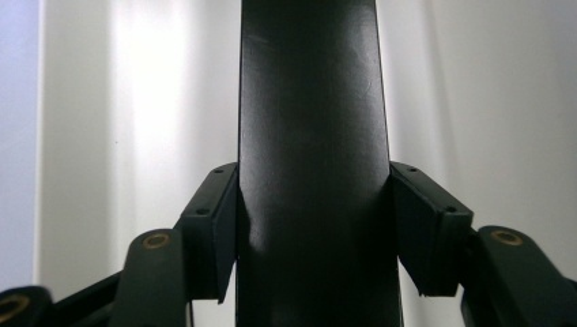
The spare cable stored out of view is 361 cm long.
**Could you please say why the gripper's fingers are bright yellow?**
The gripper's fingers are actually black rather than bright yellow.

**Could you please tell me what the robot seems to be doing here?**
The gripper seems to be holding a dark, flat-faced object between its two fingers.

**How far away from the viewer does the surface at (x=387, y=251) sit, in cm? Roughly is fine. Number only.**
8

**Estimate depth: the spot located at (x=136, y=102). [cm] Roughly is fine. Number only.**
16

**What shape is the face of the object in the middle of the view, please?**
It looks like a long rectangle.

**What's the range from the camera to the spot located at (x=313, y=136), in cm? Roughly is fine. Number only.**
9

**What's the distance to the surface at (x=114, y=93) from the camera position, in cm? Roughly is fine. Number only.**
15

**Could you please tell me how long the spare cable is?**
The spare cable is 361 cm long.

